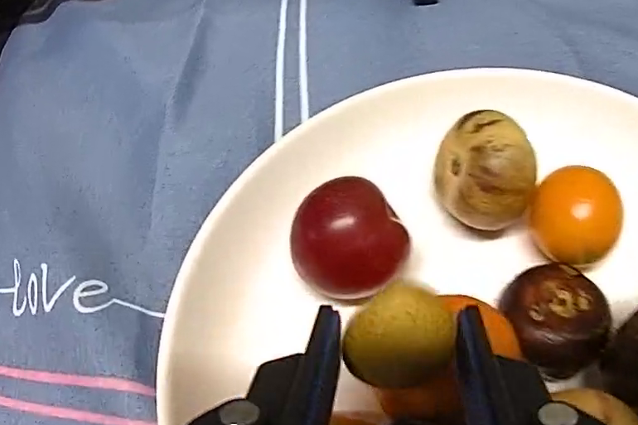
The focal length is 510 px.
Which sits closer to the frame's right border: the red plum or the orange fruit at pixel 576,215?
Answer: the orange fruit
Which half of the photo could you skip when looking for the orange fruit at pixel 576,215, right or left?
Answer: left
If a laser dot intended for the tan mottled fruit at pixel 485,170 fell on the red plum, would the dot be off to the left or right of where it should be?
Answer: left
